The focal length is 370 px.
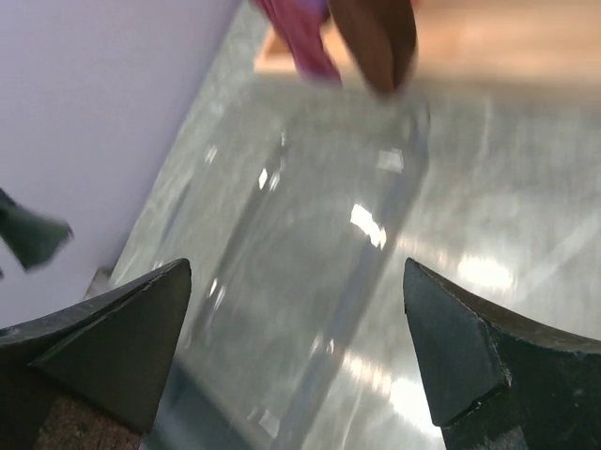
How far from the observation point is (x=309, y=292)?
449mm

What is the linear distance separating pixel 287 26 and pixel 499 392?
0.313m

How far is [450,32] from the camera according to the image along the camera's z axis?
0.436 metres

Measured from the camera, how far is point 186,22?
753mm

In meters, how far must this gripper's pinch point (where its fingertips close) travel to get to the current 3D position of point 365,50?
0.197

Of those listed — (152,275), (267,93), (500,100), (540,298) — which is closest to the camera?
(152,275)

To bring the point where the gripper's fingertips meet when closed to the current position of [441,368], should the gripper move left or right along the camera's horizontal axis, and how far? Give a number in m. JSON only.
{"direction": "right", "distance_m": 0.043}

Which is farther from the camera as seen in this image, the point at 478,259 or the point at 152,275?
the point at 478,259

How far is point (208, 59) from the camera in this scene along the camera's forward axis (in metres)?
0.807

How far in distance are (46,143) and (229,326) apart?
1.563 feet

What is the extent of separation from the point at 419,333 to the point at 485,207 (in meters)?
0.273

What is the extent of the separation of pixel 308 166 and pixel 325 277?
16.2 cm

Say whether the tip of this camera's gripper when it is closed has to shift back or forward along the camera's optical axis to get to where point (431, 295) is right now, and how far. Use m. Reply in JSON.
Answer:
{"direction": "back", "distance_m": 0.036}

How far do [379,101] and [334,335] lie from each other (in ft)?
0.969

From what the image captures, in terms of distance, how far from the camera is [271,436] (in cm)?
42.0

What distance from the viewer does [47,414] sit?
6.9 centimetres

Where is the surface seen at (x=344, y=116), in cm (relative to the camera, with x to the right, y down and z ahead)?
(4.9, -14.6, 50.3)

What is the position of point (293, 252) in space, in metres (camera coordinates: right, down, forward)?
(-0.019, 0.038, 0.483)

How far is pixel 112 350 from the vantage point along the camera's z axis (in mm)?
91

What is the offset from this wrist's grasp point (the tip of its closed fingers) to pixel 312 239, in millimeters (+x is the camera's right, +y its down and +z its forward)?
(11, 2, 322)

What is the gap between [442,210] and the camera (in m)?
0.382

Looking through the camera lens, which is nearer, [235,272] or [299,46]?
[299,46]

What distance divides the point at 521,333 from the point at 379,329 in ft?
1.056

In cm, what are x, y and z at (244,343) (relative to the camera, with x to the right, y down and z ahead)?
(-8.4, 15.9, 48.7)

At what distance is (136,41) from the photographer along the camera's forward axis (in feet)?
2.299

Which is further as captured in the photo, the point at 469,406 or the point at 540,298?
the point at 540,298

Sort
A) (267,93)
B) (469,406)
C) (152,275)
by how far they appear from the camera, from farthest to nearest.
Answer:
(267,93) > (152,275) > (469,406)
